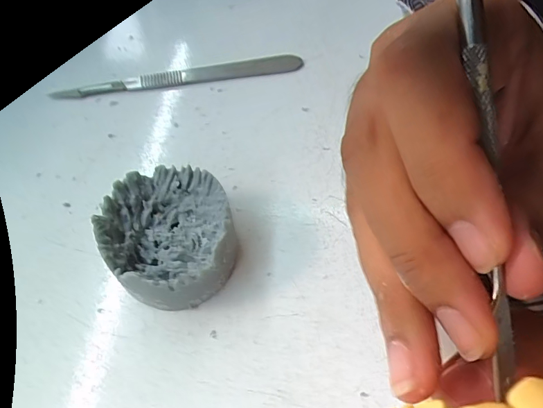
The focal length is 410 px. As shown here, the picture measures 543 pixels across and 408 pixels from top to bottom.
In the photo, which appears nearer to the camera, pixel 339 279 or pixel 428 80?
pixel 428 80

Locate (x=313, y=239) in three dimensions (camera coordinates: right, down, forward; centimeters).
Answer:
(1.8, 1.5, 17.8)

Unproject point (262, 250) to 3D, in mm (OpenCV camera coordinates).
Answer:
(-4, 20, 175)

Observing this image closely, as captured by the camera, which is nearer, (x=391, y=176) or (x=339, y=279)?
(x=391, y=176)

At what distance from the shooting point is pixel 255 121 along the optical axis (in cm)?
21.4

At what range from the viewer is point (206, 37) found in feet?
1.638

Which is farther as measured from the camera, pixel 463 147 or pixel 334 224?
pixel 334 224

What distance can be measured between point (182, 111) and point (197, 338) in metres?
0.120

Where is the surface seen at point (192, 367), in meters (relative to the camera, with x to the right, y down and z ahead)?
(-0.029, 0.059, 0.149)

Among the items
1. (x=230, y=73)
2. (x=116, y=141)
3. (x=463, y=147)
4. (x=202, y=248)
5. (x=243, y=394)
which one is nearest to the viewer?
(x=463, y=147)

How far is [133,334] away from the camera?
6.13 inches

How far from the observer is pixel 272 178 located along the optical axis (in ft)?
0.639

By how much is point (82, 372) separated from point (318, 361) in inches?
3.37

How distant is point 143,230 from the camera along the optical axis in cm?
16.7

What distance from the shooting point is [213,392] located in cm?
14.4

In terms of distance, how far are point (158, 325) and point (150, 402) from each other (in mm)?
27

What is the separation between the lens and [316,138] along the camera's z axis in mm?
209

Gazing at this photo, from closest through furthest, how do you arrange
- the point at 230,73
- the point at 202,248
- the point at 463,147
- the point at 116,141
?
the point at 463,147
the point at 202,248
the point at 116,141
the point at 230,73

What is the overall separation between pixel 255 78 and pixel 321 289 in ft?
0.417

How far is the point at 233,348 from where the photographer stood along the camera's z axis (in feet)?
0.501

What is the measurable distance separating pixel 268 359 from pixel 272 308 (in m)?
0.019

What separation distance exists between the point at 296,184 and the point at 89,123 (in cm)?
11.5

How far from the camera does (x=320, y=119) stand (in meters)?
0.215
